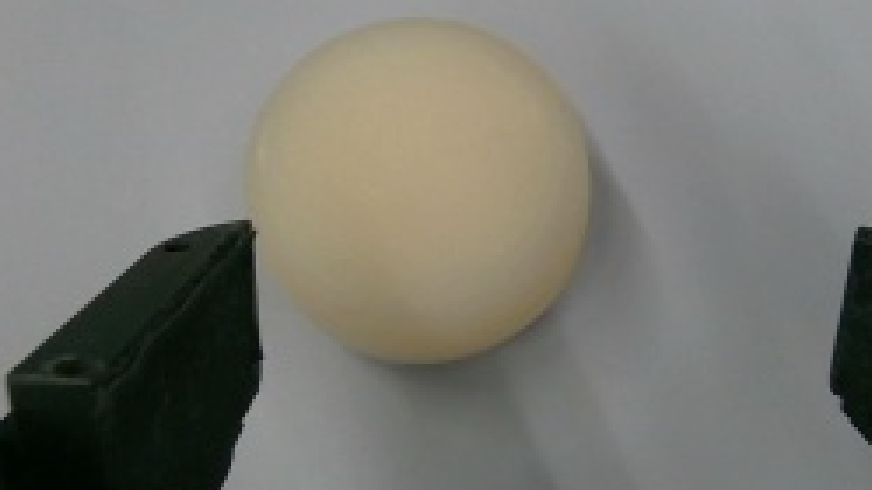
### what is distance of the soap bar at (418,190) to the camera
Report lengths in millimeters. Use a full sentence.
The soap bar at (418,190) sits 130 mm from the camera.

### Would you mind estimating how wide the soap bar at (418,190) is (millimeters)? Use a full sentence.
For the soap bar at (418,190), the width is 61 mm.

